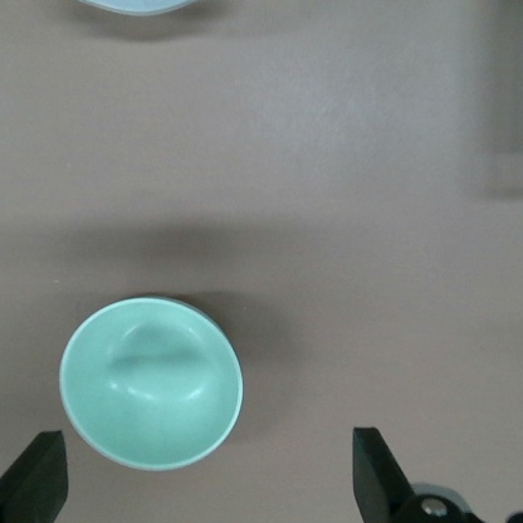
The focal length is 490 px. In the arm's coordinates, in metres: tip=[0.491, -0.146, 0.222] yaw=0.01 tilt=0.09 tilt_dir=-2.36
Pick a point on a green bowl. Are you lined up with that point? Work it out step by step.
Green bowl: pixel (151, 375)
Spot straight below the gripper: (243, 285)
Error right in the picture ≈ -0.077 m
Error up in the picture ≈ -0.072 m
Picture right, in the arm's axes = (cos(yaw), sin(yaw)) = (cos(0.01), sin(0.01)) = (1.000, 0.010)
Picture up, in the arm's axes = (-sin(yaw), cos(yaw)) = (-0.010, 1.000)
Move = error right * picture right + error up * picture up = -0.077 * (1.000, 0.010) + (-0.072) * (-0.010, 1.000) = (-0.076, -0.073) m
Target = tip + move = (0.491, -0.146) + (-0.076, -0.073) = (0.415, -0.219) m
Distance to move = sqrt((-0.076)^2 + (-0.073)^2) = 0.105 m
Lined up (within 0.02 m)? 0.105 >= 0.02, so no
